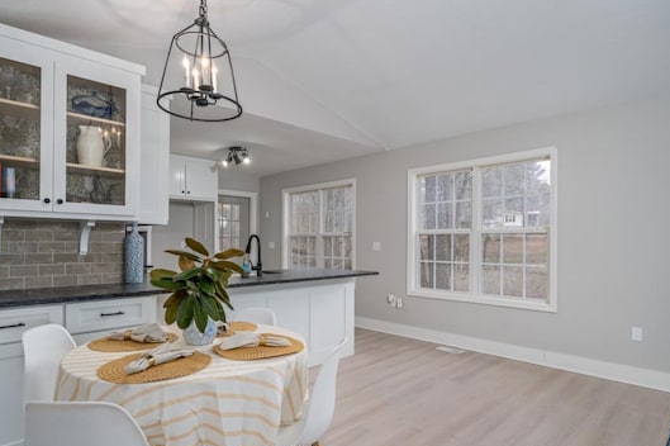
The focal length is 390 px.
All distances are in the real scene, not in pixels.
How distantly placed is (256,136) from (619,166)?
11.7 feet

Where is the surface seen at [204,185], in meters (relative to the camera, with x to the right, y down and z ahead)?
(-1.90, -0.54, 5.67)

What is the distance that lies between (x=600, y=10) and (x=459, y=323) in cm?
316

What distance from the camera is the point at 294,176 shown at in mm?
6629

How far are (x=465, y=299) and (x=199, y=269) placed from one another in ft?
11.9

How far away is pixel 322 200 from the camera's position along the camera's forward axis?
630 cm

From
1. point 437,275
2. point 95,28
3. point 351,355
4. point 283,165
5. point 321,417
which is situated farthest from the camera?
point 283,165

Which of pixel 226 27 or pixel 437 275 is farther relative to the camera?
pixel 437 275

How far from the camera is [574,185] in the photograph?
12.7 feet

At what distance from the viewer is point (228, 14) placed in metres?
2.95

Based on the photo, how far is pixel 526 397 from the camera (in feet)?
10.3

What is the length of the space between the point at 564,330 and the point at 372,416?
227 centimetres

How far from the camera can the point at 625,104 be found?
12.0 ft

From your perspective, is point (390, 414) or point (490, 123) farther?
point (490, 123)

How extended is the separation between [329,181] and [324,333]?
9.28ft

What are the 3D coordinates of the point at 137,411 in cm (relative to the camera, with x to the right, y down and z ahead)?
(-66, 62, 125)

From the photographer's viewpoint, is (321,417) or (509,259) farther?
(509,259)

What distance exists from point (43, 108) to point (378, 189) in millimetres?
3911

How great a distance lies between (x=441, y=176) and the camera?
4928mm

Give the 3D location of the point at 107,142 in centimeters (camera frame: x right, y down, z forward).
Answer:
(-155, -54, 262)

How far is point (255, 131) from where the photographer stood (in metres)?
4.32

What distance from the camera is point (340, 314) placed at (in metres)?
3.99

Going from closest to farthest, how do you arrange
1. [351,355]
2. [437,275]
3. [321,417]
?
[321,417] < [351,355] < [437,275]
